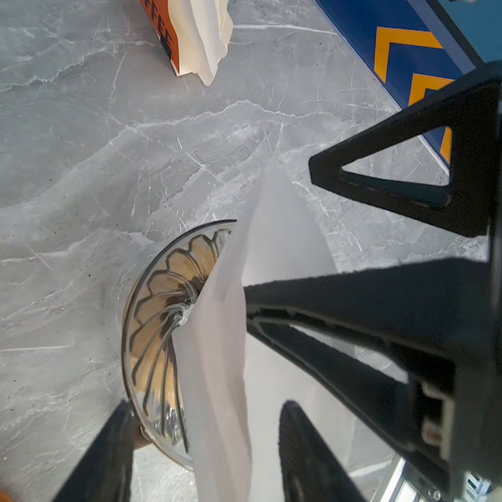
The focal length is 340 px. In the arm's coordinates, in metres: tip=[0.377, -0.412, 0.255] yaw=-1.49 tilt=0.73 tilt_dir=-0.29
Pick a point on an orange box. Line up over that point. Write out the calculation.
Orange box: at (151, 11)
Going straight down, the gripper lands at: (161, 377)
Error right in the picture ≈ 0.011 m (measured parallel to the ground, though from here the point appears left of the landing spot)
Error up in the picture ≈ 0.314 m
Picture right, in the arm's axes = (cos(yaw), sin(yaw)) = (cos(-1.49), sin(-1.49)) = (0.081, -0.997)
Picture up, in the arm's axes = (-sin(yaw), cos(yaw)) = (0.997, 0.081)
Move = error right · picture right + error up · picture up = 0.011 · (0.081, -0.997) + 0.314 · (0.997, 0.081) = (0.314, 0.014) m
Goal = tip + move = (0.377, -0.412) + (0.314, 0.014) = (0.691, -0.398) m
Length of the move = √(0.314² + 0.014²) = 0.314 m
Lined up before moving (within 0.02 m)? 0.314 ≥ 0.02, so no
